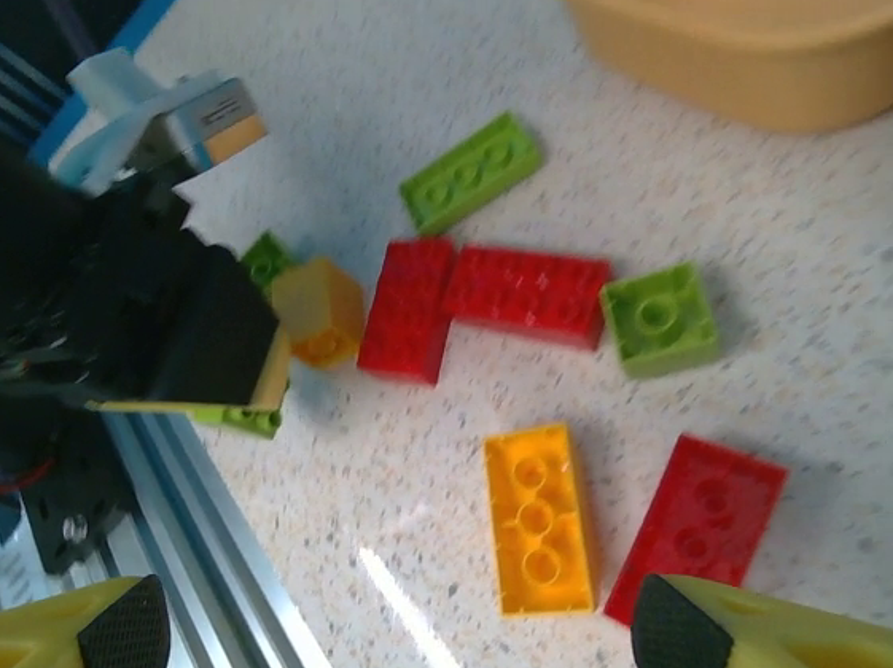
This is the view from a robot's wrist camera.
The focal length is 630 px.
### What would you say the width of the yellow brick at (545, 549) is in cm? A rough figure will do.
Roughly 3 centimetres.

### Whats the length of the green brick at (500, 156)
In cm, please. A rough figure will do.
Roughly 6 centimetres.

### How long does the yellow brick at (545, 549) measure from end to end in cm? A rough figure will do.
Roughly 6 centimetres.

